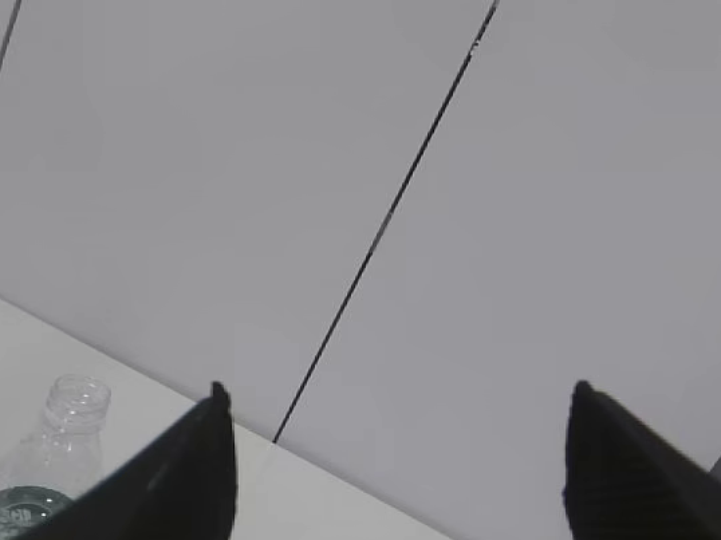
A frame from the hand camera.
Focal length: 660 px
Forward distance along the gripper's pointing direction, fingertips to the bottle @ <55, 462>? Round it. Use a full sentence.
Measured along the approach axis, the fingertips are short of the bottle @ <55, 462> by 19 centimetres.
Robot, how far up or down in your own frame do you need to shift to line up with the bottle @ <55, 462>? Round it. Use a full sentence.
According to the wrist camera, the bottle @ <55, 462> sits relative to the claw's center line at 16 centimetres down.
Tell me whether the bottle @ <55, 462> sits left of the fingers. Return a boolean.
true
